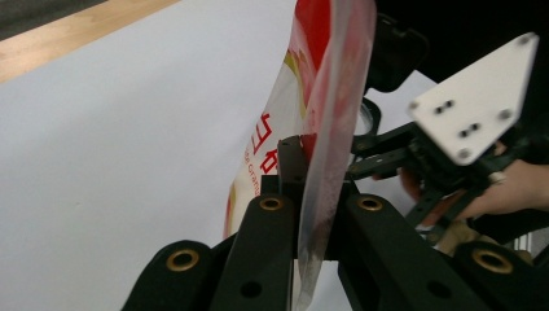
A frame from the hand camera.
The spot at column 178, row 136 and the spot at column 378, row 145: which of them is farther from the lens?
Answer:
The spot at column 178, row 136
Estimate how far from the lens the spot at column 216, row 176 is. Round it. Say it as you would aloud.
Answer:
Thirty-one centimetres
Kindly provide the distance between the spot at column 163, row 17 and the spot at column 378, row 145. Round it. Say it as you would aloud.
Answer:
Thirty-six centimetres
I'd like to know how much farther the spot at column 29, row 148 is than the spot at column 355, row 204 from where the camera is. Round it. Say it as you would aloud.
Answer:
Twenty centimetres
